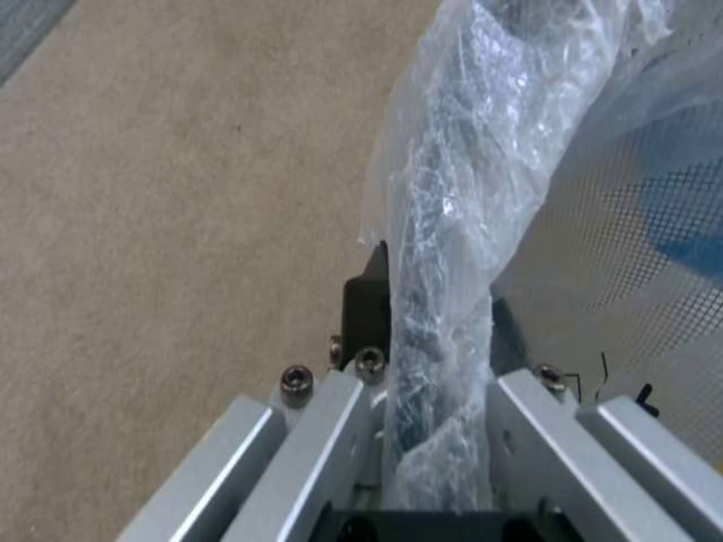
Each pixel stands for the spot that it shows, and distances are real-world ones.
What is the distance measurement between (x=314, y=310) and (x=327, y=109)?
0.227 meters

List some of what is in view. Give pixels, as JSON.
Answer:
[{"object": "fine mesh wall", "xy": [640, 248]}]

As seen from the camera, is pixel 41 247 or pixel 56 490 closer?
pixel 56 490

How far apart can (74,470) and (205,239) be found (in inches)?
8.89

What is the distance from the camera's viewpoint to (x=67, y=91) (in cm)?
51.1

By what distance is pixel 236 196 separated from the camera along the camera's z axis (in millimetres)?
475

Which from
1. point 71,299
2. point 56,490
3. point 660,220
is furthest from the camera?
point 71,299

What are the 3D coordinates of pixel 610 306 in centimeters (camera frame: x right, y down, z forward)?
(15.8, 1.6, 23.3)

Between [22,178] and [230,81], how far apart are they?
280 millimetres

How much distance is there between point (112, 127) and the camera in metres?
0.498

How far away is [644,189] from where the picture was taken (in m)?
0.199

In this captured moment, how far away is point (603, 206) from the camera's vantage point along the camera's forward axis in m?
0.217

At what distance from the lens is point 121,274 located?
0.436 meters

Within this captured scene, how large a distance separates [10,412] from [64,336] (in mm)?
72

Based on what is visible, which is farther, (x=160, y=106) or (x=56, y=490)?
(x=160, y=106)

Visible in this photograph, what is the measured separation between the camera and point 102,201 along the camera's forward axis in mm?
463

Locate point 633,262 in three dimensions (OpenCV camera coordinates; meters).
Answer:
(0.161, -0.005, 0.217)

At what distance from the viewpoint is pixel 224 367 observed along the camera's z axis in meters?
0.412
